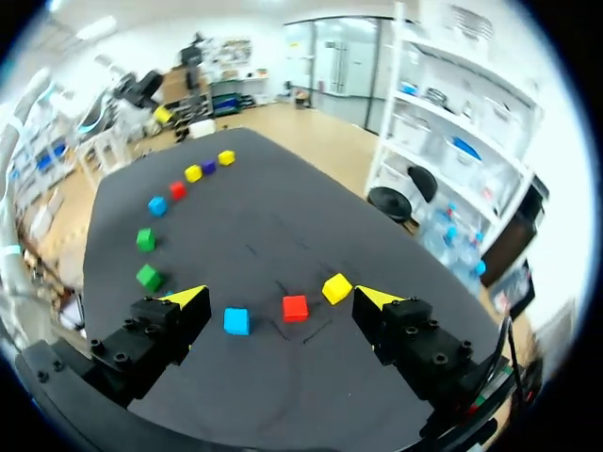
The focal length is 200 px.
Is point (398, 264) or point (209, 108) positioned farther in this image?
point (209, 108)

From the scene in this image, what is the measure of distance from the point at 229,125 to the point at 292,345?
358.1 centimetres

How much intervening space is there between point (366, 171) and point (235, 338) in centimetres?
226.1

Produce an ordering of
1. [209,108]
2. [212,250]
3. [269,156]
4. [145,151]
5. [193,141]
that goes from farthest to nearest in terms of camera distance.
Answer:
[209,108] → [145,151] → [193,141] → [269,156] → [212,250]

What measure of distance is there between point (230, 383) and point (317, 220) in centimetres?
33.7

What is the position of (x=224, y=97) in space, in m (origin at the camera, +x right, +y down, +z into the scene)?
(-1.363, -2.621, 3.530)

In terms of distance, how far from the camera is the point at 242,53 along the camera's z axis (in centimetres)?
330.9

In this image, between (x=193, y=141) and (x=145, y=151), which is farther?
(x=145, y=151)

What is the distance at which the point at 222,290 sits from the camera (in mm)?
286

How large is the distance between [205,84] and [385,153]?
345.2cm

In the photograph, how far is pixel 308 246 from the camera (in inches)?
14.23

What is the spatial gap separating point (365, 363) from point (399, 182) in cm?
151.1

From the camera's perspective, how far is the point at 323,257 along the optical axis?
1.130 ft

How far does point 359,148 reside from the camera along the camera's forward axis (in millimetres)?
2636

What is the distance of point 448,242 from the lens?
83.6 cm

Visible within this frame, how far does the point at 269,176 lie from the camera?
0.521 metres

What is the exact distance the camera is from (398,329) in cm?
6.1

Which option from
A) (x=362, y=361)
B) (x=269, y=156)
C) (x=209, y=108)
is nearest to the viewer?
(x=362, y=361)

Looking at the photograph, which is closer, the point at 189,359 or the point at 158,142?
the point at 189,359

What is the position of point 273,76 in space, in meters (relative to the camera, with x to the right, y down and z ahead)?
(-0.374, -3.646, 4.116)

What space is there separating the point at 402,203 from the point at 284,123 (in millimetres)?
2747

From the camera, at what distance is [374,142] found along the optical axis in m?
2.905

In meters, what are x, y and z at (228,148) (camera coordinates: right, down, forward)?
(-0.212, -0.253, 0.651)
